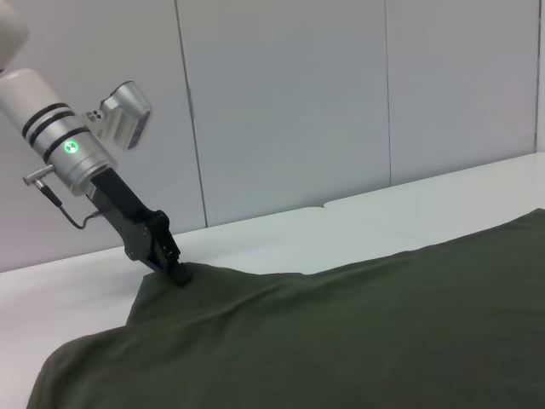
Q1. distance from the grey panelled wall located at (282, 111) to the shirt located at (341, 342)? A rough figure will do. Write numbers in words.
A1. twenty-one inches

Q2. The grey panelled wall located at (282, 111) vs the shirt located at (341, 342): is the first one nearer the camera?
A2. no

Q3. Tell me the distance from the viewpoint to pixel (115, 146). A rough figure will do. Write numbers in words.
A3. thirty-one inches

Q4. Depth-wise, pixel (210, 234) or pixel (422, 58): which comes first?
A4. pixel (210, 234)

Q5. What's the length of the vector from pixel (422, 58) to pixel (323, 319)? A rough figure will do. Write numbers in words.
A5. twenty-seven inches

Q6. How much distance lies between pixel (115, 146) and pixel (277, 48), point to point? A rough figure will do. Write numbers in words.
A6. twelve inches

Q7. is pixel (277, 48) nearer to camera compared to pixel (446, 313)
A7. no

